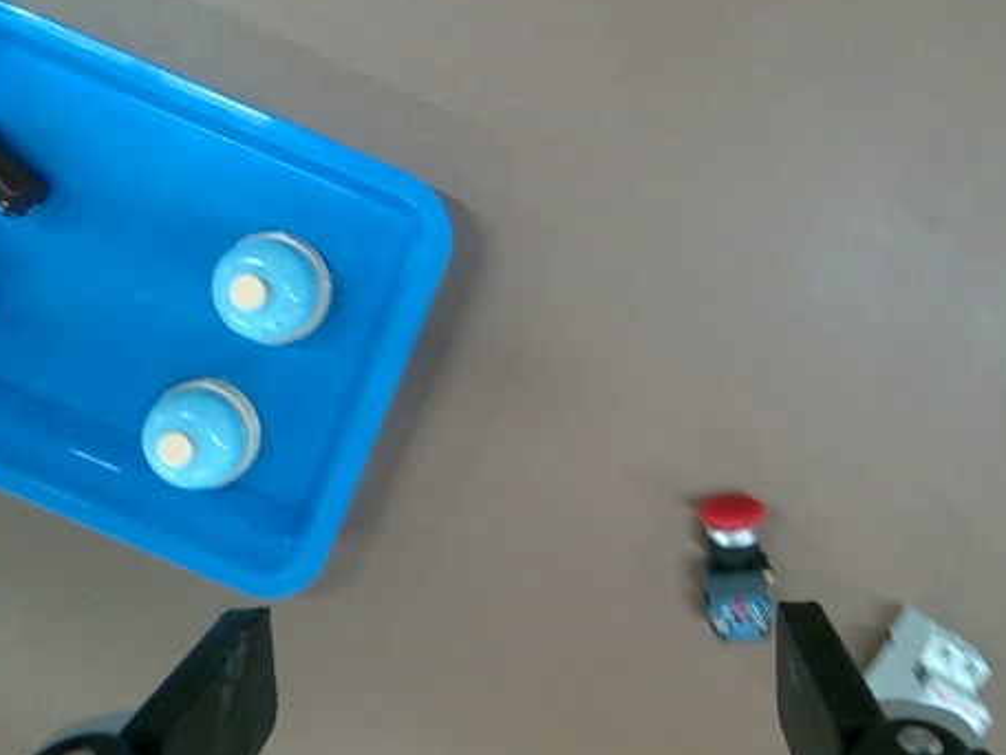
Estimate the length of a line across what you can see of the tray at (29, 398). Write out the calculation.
Real size ≈ 26.1 cm
Opposite edges: (26, 497), (201, 87)
Size in the image = √((201 − 26)² + (497 − 87)²) = 446 px
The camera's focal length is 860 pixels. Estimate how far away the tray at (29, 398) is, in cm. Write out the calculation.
Depth = focal length × real size ÷ size in the image = 860 × 26.1 ÷ 446 = 50.3 cm
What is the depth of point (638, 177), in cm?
49.1
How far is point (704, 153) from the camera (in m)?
0.488
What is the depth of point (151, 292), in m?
0.509
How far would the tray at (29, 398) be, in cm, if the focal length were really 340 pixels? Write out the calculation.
Depth = focal length × real size ÷ size in the image = 340 × 26.1 ÷ 446 = 19.9 cm
